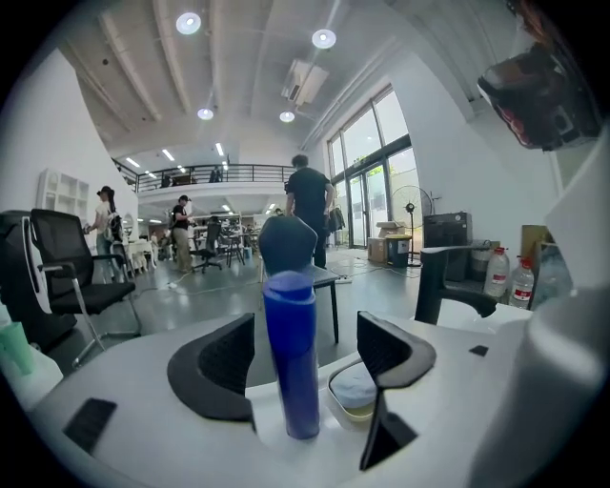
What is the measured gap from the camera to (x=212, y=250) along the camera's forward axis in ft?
8.391

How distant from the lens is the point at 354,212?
14.655 ft

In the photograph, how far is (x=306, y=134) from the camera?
18.077ft

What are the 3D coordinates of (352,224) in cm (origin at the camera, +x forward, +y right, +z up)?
(458.2, 151.7, 60.8)

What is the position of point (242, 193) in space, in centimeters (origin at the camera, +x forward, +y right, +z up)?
(515.1, -246.1, 190.2)

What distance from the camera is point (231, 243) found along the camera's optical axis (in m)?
2.916

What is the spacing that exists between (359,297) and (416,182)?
2752 mm

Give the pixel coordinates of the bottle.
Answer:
[290,353]

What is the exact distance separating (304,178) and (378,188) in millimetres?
2651

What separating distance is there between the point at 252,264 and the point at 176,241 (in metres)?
1.753

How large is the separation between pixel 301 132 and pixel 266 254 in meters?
6.672

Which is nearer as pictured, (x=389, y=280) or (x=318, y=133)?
(x=389, y=280)

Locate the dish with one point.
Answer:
(355, 393)

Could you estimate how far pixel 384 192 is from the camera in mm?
3292

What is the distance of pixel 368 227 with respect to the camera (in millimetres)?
3956

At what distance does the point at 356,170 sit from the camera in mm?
3911

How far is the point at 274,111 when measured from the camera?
4422mm

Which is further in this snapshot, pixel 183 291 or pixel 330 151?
pixel 330 151

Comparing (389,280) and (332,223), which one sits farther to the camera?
(332,223)
